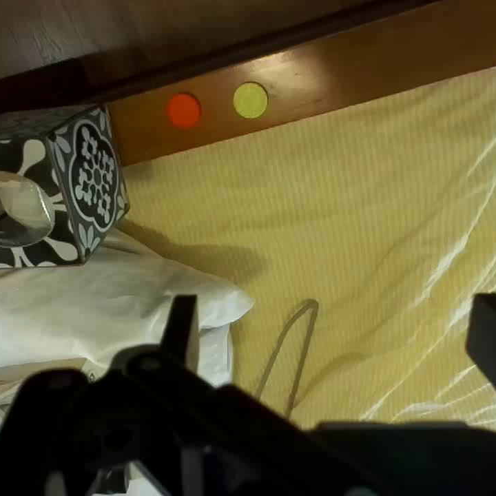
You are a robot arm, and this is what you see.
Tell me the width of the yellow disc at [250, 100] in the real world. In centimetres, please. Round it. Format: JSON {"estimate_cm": 4}
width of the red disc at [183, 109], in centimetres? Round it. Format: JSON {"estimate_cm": 4}
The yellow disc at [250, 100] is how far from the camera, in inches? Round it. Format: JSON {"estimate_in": 20}
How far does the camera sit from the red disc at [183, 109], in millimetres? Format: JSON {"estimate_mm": 520}
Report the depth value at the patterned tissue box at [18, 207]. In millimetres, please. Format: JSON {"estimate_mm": 467}
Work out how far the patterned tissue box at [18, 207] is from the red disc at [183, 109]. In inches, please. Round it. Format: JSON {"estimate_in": 7}
